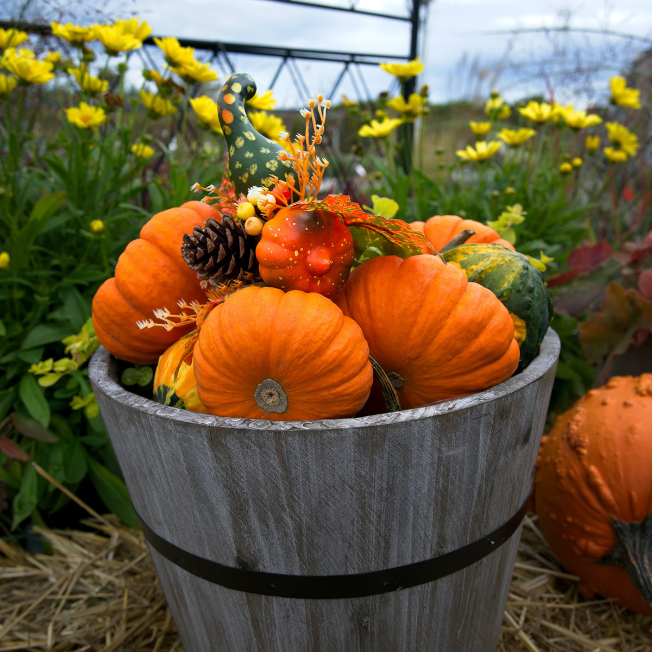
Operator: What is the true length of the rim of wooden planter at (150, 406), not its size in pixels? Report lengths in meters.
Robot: That's around 0.33 metres.
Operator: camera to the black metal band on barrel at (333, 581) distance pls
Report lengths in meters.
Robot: That's 0.59 metres.
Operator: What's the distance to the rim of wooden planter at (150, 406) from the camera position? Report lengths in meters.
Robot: It's about 0.57 metres away.
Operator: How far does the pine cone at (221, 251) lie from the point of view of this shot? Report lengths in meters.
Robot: 0.59 metres.
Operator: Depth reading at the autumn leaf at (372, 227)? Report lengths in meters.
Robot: Depth: 0.59 metres.
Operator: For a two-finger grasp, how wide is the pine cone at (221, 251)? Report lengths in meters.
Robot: Roughly 0.05 metres.
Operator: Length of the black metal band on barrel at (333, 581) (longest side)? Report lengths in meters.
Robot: It measures roughly 0.27 metres.
